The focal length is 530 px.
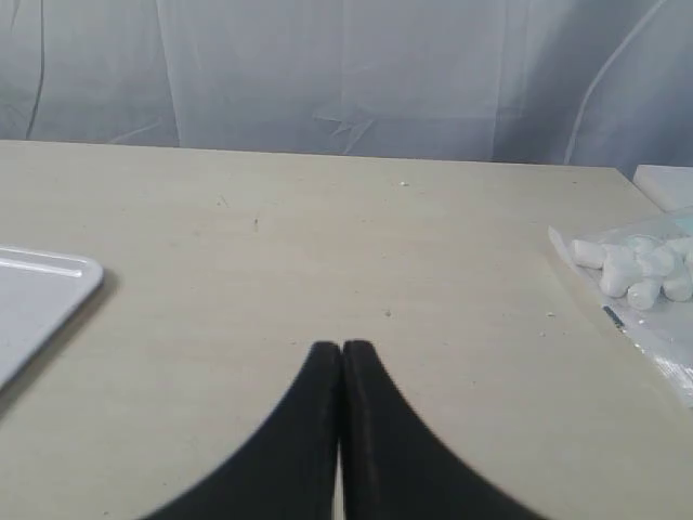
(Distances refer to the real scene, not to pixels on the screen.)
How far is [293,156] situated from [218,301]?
29.6cm

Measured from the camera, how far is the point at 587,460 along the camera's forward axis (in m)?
0.314

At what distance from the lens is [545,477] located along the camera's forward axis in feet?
0.996

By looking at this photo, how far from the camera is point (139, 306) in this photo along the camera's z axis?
16.30 inches

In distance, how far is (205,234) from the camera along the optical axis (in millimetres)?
506

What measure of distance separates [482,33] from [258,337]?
518mm

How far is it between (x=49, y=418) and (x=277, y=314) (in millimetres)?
161

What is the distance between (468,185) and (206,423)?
41.1 cm

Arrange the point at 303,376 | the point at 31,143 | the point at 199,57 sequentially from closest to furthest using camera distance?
the point at 303,376 < the point at 31,143 < the point at 199,57

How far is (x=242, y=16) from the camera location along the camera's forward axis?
27.82 inches

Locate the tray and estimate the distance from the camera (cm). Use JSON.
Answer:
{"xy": [43, 284], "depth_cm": 42.9}

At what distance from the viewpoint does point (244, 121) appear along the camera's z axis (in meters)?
0.788

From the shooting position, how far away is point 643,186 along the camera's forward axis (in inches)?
25.36

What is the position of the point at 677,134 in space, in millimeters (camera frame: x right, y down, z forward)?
(474, -147, 768)

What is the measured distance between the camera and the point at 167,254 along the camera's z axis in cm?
47.5

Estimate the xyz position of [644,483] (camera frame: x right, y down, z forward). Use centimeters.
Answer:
(16.9, 13.8, 30.3)

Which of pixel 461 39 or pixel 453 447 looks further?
pixel 461 39

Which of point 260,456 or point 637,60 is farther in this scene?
point 637,60
